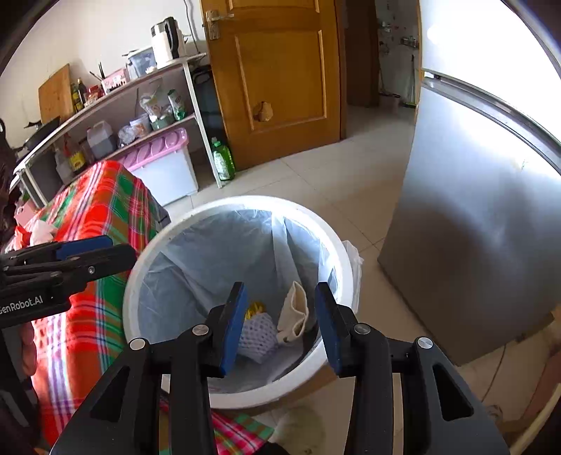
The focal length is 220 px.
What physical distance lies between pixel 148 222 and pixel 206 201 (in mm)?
721

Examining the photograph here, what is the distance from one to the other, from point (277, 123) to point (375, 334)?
4.225ft

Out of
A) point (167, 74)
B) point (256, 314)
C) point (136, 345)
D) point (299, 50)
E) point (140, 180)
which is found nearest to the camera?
point (136, 345)

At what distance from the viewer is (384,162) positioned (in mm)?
1225

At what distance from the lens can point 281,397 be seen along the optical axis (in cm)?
12.2

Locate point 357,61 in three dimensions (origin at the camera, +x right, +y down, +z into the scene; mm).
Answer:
(893, -2001, 1746)

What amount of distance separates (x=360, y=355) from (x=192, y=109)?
55.81 inches

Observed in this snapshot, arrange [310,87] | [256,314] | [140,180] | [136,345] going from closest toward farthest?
[136,345] → [256,314] → [140,180] → [310,87]

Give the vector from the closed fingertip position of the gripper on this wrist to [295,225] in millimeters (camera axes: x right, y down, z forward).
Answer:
(19, -48, 132)

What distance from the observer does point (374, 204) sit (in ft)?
3.137

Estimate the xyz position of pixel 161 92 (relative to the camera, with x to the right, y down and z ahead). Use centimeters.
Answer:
(-64.1, -77.6, 85.3)

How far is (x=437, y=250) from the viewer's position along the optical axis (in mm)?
410

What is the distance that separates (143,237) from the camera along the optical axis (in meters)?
0.343

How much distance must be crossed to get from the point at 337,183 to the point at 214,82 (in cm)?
87.6

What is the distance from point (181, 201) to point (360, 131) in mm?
1486

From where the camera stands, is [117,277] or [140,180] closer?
[117,277]

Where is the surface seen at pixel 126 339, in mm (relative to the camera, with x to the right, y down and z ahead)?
(-158, 108, 161)

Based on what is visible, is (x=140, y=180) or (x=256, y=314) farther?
(x=140, y=180)

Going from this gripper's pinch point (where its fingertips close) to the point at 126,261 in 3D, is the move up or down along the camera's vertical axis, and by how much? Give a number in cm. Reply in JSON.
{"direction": "up", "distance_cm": 1.9}

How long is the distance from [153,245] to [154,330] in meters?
0.105

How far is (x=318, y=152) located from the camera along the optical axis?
1.338 metres

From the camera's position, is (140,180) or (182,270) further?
(140,180)

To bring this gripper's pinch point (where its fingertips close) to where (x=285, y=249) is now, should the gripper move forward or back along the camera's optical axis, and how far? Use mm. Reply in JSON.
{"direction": "forward", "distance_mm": 164}

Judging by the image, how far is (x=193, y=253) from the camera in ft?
0.937

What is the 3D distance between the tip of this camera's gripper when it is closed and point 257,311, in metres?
0.235

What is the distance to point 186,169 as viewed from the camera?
101.5 centimetres

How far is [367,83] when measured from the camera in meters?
1.977
